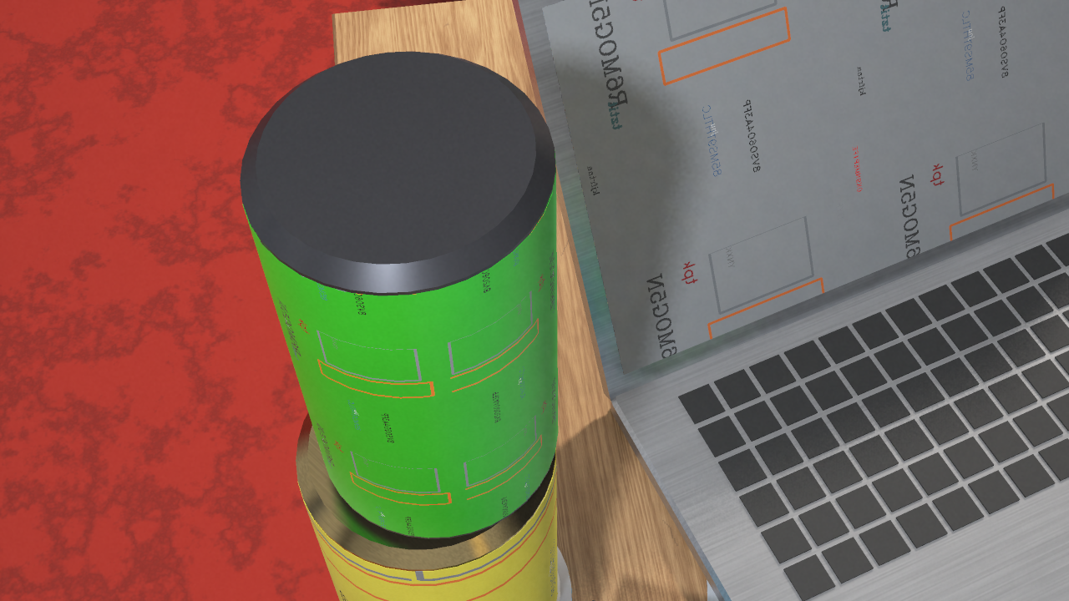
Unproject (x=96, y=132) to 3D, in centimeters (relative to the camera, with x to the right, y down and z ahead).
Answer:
(-56.0, -21.5, 169.7)

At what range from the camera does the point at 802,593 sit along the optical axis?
0.563 meters

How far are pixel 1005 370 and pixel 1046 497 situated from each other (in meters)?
0.066

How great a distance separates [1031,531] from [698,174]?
0.698 ft

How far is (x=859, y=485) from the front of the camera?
0.592 metres

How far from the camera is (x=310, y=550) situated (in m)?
1.363

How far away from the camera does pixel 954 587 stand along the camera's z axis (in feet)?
1.851

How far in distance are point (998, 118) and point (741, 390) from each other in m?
0.182

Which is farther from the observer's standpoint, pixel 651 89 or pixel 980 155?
pixel 980 155

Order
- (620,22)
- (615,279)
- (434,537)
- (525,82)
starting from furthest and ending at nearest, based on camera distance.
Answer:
(525,82) > (615,279) > (620,22) > (434,537)

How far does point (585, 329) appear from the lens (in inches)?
25.92

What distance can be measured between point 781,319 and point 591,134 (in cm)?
14.5

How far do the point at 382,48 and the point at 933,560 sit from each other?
0.418 metres

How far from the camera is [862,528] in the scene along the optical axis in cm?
58.0

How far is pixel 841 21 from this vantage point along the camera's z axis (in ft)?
1.925

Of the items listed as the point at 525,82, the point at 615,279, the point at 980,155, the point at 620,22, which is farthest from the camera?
the point at 525,82

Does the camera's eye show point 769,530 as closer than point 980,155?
Yes

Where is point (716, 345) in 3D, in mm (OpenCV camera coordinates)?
(87, 21, 631)

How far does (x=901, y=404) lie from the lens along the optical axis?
614 mm

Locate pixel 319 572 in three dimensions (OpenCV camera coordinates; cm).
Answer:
(-21.9, 27.6, 134.9)

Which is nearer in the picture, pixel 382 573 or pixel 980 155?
pixel 382 573

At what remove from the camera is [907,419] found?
61.1 cm

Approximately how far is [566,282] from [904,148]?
0.177 metres
